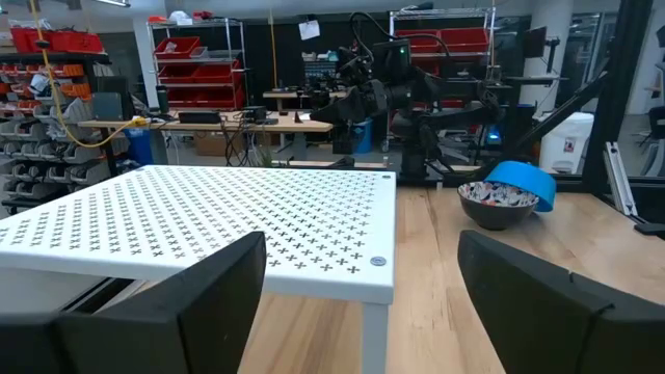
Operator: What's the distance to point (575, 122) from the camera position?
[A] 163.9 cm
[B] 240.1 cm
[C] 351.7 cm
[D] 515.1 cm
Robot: [C]
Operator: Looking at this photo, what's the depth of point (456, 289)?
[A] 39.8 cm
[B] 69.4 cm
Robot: [A]
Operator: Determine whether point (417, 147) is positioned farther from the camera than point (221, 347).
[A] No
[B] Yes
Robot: [B]
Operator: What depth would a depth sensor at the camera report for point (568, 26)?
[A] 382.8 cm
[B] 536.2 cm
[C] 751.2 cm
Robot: [A]
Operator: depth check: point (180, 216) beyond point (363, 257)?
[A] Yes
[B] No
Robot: [A]
